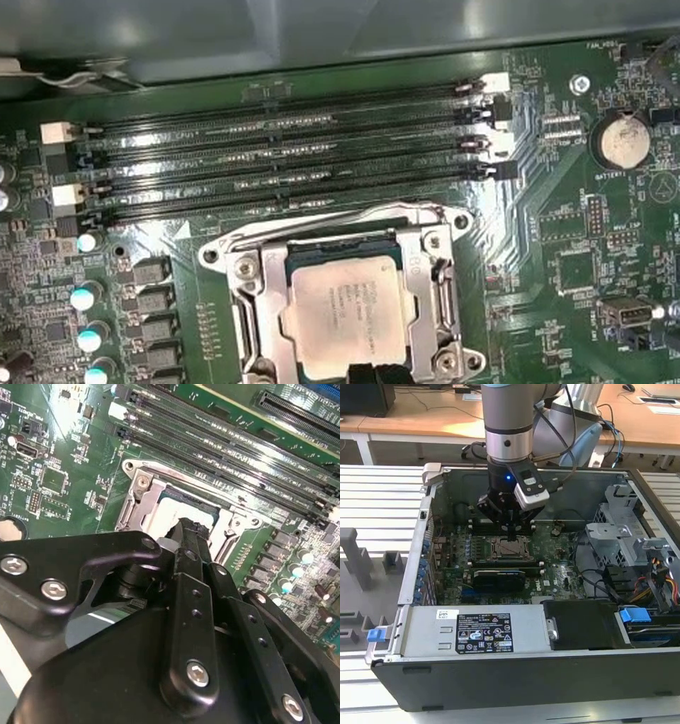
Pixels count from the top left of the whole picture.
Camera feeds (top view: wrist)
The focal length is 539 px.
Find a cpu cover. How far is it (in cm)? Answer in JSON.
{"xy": [433, 300], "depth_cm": 20.0}
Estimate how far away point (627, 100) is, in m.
0.209
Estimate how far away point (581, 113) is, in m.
0.207
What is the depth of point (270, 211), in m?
0.197
